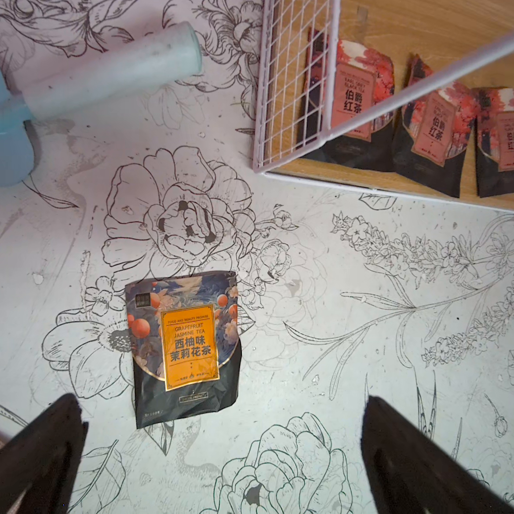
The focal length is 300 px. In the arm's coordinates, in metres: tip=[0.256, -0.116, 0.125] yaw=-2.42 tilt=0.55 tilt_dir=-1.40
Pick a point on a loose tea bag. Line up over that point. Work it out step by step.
Loose tea bag: pixel (182, 350)
Spot straight below the gripper: (174, 325)
Gap right in the image ~ 0.006 m
Gap up in the image ~ -0.016 m
Image right, in the arm's axes = (cos(yaw), sin(yaw)) = (cos(-2.42), sin(-2.42)) = (-0.751, -0.661)
Image up, in the arm's axes = (-sin(yaw), cos(yaw)) = (0.661, -0.751)
Move = gap right * image right + gap up * image up = 0.006 * (-0.751, -0.661) + (-0.016) * (0.661, -0.751) = (-0.015, 0.008) m
Target = tip + move = (0.256, -0.116) + (-0.015, 0.008) = (0.241, -0.108) m
Distance to move = sqrt((-0.015)**2 + 0.008**2) = 0.017 m
Already lined up (within 0.02 m)? 0.017 < 0.02, so yes
